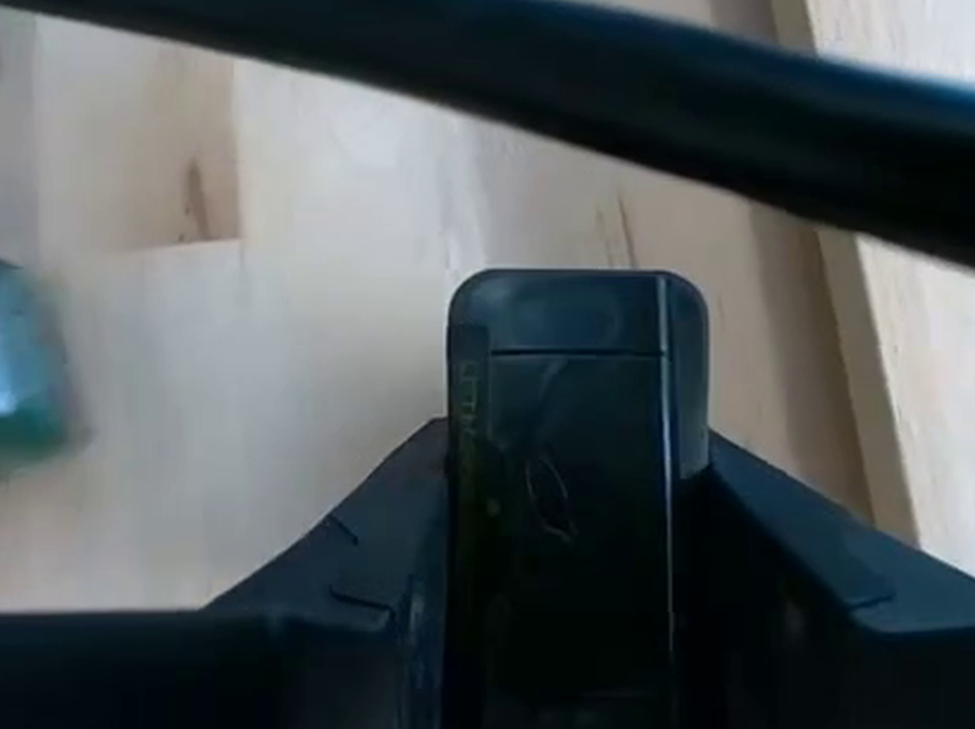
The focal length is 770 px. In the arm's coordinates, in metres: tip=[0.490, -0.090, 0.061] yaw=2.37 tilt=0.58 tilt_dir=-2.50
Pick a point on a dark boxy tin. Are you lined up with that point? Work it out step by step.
Dark boxy tin: pixel (575, 449)
Going straight down, the gripper lands at: (572, 451)
Gap right in the picture ≈ -0.005 m
Gap up in the picture ≈ -0.001 m
Picture right, in the arm's axes = (cos(yaw), sin(yaw)) = (cos(2.37), sin(2.37)) = (-0.717, 0.697)
Picture up, in the arm's axes = (-sin(yaw), cos(yaw)) = (-0.697, -0.717)
Move = gap right × picture right + gap up × picture up = -0.005 × (-0.717, 0.697) + (-0.001) × (-0.697, -0.717) = (0.004, -0.003) m
Goal = tip + move = (0.490, -0.090) + (0.004, -0.003) = (0.494, -0.093) m
Length of the move = √(0.004² + (-0.003)²) = 0.005 m
Lined up (within 0.02 m)? 0.005 < 0.02, so yes
